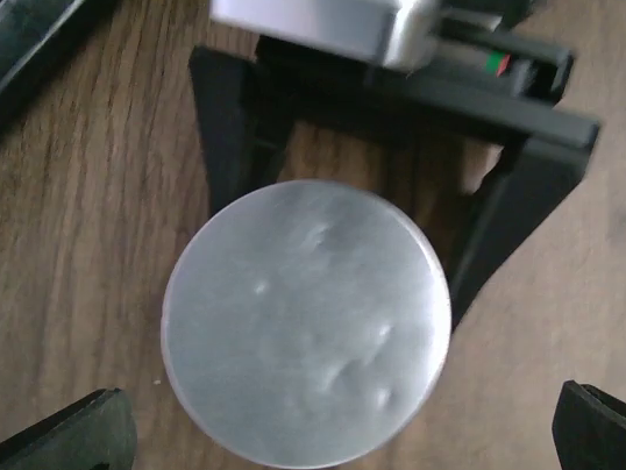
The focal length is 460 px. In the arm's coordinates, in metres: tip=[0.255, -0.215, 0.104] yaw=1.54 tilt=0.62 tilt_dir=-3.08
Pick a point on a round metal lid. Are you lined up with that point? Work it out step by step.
Round metal lid: at (307, 315)
Where the gripper would land, going straight down: (352, 396)
Gap right in the image ≈ -0.013 m
Gap up in the image ≈ 0.022 m
Image right, in the arm's axes = (cos(yaw), sin(yaw)) = (cos(1.54), sin(1.54)) = (0.031, 1.000)
Image up, in the arm's axes = (-sin(yaw), cos(yaw)) = (-1.000, 0.031)
Move = gap right · image right + gap up · image up = -0.013 · (0.031, 1.000) + 0.022 · (-1.000, 0.031) = (-0.022, -0.012) m
Target = tip + move = (0.255, -0.215) + (-0.022, -0.012) = (0.233, -0.227) m
Length of the move = √((-0.022)² + (-0.012)²) = 0.025 m
Lined up (within 0.02 m)? 0.025 ≥ 0.02, so no
